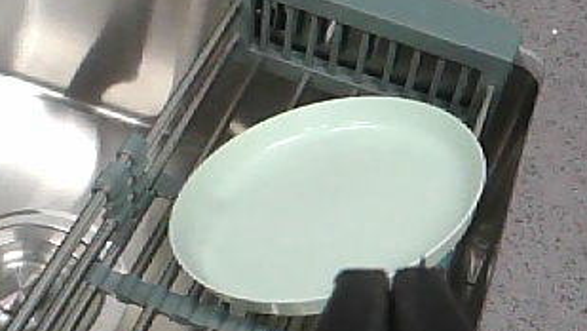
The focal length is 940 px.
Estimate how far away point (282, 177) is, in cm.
58.0
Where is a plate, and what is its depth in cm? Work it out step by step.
Pixel: (333, 187)
Opposite edges: (179, 261), (477, 141)
Apparent size = sqrt((477 - 179)^2 + (261 - 141)^2) = 321 px
True size: about 18.0 cm
Depth = focal length * true size / apparent size = 940 * 18.0 / 321 = 52.7 cm
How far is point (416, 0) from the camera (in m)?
0.600
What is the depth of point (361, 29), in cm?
59.6
